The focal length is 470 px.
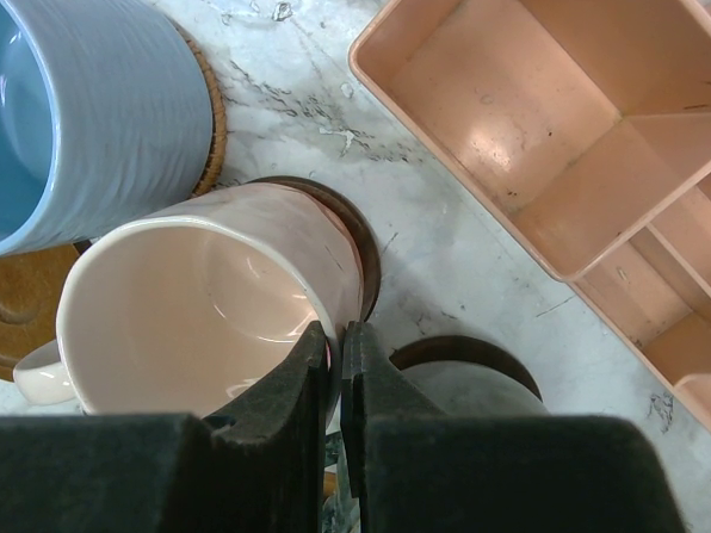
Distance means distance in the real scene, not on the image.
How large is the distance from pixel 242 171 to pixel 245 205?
0.08 m

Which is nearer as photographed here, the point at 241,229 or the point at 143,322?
the point at 241,229

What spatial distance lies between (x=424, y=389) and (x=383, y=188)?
89 mm

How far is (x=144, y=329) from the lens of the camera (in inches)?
6.54

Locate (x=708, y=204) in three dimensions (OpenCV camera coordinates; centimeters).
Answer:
(14.0, -2.5, 18.3)

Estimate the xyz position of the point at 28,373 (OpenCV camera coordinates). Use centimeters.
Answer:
(-11.5, 3.8, 16.5)

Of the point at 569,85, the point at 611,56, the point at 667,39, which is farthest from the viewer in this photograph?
the point at 569,85

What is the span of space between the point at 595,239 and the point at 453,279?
0.10 meters

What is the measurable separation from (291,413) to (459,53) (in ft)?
0.55

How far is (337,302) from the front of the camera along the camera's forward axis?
0.14m

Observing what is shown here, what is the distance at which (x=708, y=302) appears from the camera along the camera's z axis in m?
0.16

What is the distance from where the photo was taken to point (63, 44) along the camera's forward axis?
0.13 metres

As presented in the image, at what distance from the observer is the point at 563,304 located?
21.5cm

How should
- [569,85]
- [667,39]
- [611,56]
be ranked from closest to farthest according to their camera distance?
[667,39]
[611,56]
[569,85]

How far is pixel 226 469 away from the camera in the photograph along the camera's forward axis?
36mm

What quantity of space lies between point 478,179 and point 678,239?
8.4 centimetres

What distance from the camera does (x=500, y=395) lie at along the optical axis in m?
0.18

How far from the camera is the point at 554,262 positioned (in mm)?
129

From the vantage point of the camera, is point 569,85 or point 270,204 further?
point 569,85

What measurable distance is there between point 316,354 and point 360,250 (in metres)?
0.11

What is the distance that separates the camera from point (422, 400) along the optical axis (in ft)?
0.28

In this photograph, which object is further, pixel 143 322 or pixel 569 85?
pixel 569 85

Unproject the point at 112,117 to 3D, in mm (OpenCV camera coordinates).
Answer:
(-75, -46, 145)
